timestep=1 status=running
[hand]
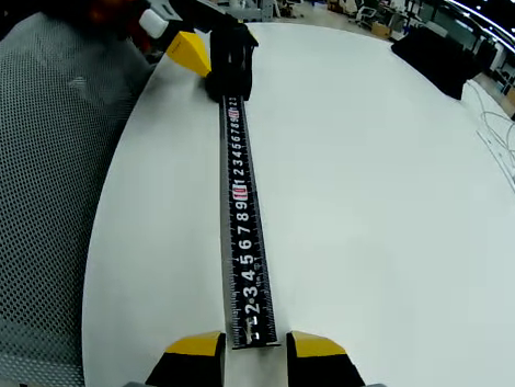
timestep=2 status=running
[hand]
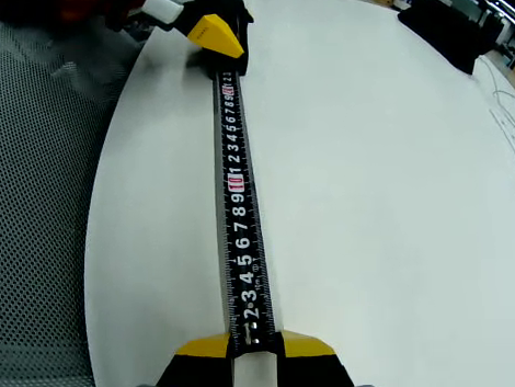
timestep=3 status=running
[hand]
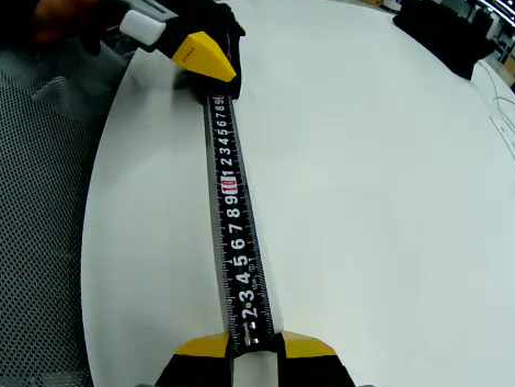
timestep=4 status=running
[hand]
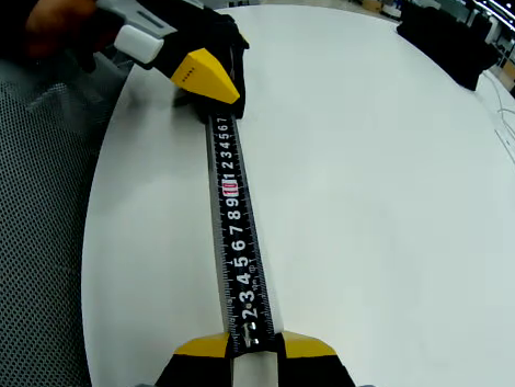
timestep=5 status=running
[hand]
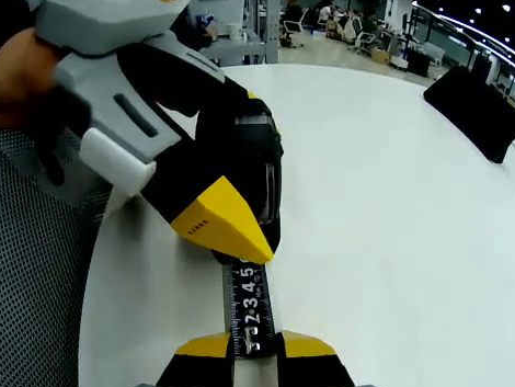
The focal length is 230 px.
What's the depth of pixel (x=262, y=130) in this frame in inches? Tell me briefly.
From the lens, pixel (x=262, y=130) is about 4.5 in away.
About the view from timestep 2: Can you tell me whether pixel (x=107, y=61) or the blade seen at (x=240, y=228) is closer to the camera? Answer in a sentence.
Of pixel (x=107, y=61) and the blade seen at (x=240, y=228), the lower depth value goes to the blade seen at (x=240, y=228).
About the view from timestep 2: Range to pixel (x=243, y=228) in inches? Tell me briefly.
The camera is separated from pixel (x=243, y=228) by 5.2 in.
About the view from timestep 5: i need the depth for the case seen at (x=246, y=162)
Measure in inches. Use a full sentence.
The distance from the camera to the case seen at (x=246, y=162) comes out to 4.4 in.
